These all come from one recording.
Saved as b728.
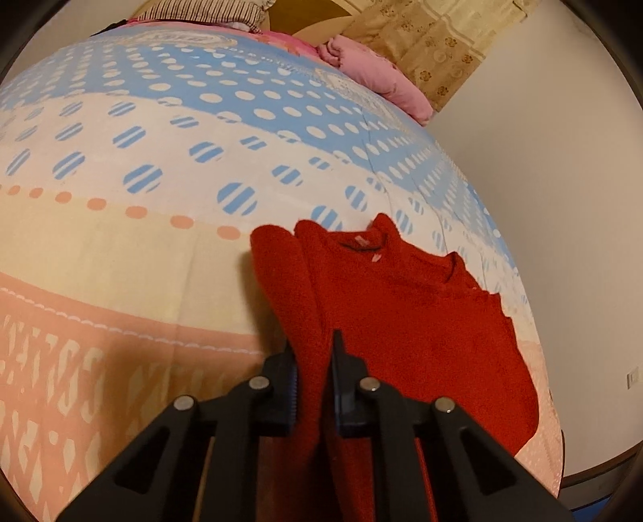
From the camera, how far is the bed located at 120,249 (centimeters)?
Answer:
about 10.6 cm
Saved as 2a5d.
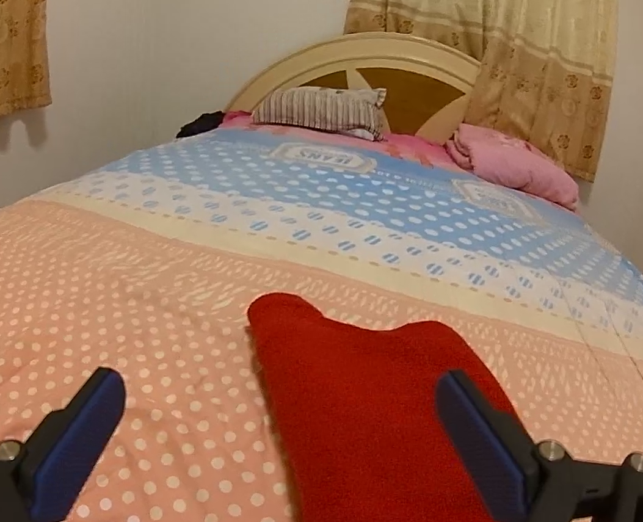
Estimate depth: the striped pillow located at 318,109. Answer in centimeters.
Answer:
about 157.2 cm
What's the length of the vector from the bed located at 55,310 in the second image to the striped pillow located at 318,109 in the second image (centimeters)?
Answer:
about 147.2 cm
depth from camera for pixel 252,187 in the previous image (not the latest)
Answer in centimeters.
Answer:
about 17.7 cm
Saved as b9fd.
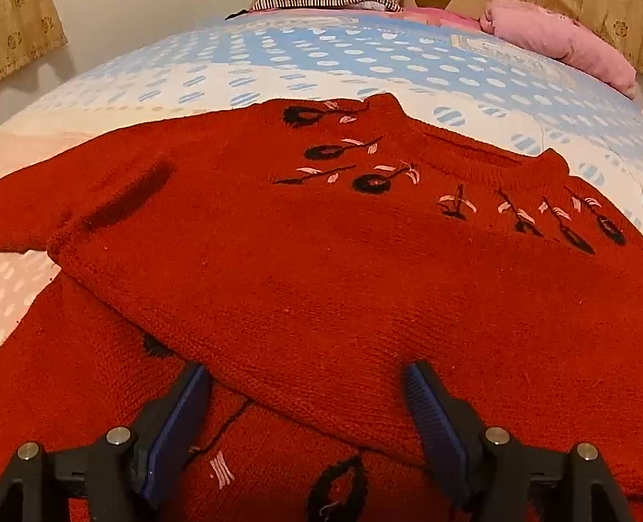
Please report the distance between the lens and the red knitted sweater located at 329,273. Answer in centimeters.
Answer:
about 13.5 cm
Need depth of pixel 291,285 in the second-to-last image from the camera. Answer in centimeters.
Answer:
about 46.9 cm
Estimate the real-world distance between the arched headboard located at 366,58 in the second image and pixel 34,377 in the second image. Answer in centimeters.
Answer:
about 188.0 cm
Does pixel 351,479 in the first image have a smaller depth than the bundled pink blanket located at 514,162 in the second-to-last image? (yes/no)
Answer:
yes
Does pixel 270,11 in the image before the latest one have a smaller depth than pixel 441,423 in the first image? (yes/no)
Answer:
no
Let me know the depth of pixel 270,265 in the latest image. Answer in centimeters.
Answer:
about 13.7 cm
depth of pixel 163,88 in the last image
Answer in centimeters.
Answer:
about 35.4 cm
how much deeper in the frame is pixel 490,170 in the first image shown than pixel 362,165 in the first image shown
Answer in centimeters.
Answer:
about 96.8 cm
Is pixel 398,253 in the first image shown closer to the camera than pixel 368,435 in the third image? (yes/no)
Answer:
no
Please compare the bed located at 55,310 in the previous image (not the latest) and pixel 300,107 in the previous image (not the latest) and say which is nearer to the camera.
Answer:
the bed located at 55,310 in the previous image (not the latest)
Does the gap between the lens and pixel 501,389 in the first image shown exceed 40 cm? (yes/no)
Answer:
no
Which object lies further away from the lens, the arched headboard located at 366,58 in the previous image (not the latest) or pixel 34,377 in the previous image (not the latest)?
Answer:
the arched headboard located at 366,58 in the previous image (not the latest)
